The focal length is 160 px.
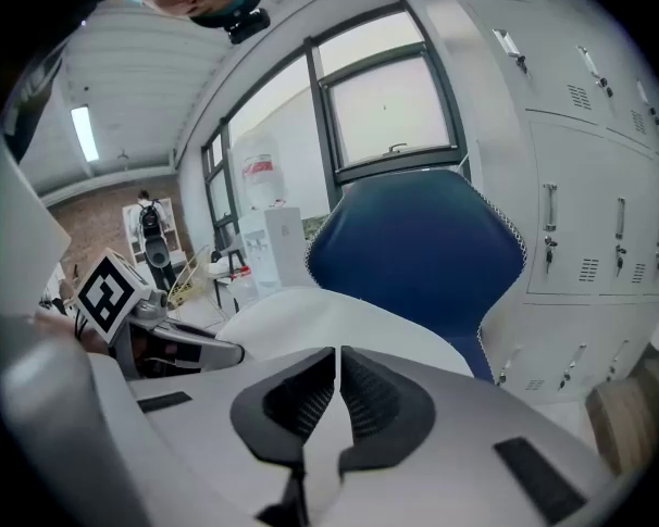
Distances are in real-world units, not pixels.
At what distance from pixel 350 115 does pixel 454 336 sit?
150.6cm

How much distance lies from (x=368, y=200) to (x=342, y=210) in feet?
0.225

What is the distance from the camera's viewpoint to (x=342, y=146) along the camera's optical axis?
115.0cm

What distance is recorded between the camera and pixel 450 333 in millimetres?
318

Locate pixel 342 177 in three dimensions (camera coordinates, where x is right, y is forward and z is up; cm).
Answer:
(9.4, 120.7, 67.8)

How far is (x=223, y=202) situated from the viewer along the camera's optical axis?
2.430m

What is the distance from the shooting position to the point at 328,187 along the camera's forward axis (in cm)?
125.4

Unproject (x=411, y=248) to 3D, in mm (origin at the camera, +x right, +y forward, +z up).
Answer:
(173, 323, 33)

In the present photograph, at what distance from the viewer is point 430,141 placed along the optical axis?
2.681ft

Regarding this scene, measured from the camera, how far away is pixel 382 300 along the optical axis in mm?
378

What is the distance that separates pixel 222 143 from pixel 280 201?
2204mm

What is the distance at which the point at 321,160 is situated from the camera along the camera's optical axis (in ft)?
4.239

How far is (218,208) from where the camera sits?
259.7 cm

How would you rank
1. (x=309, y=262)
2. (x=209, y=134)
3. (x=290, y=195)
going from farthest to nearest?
(x=209, y=134), (x=290, y=195), (x=309, y=262)

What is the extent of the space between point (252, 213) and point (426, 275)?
36.30 inches

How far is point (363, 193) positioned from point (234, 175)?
2.543 metres

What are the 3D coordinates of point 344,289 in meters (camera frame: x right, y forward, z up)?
(0.036, 0.405, -0.065)

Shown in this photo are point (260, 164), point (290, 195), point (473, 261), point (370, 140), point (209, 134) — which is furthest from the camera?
point (209, 134)

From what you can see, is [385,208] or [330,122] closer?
[385,208]

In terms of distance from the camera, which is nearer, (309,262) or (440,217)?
(440,217)

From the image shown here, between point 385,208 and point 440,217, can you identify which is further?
point 385,208

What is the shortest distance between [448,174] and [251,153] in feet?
3.347

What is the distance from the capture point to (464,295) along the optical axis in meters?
0.277
